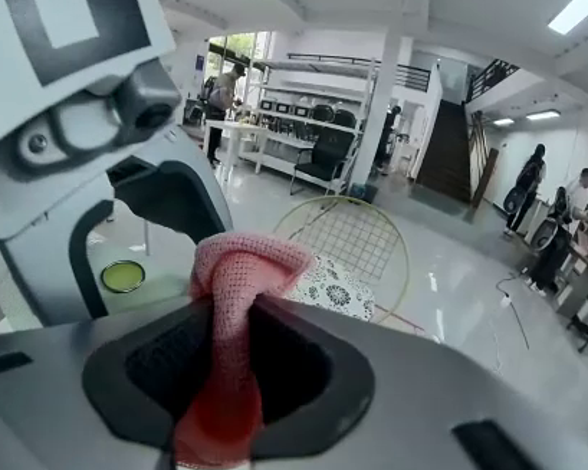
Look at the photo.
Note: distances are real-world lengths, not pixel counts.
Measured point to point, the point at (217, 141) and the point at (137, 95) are 140.4 inches apart.
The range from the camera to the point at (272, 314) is 3.7 inches.
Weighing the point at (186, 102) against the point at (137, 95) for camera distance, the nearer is the point at (137, 95).
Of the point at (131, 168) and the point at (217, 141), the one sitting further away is the point at (217, 141).
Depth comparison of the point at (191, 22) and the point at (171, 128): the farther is the point at (191, 22).
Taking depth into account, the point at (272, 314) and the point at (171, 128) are 4.3 inches apart.
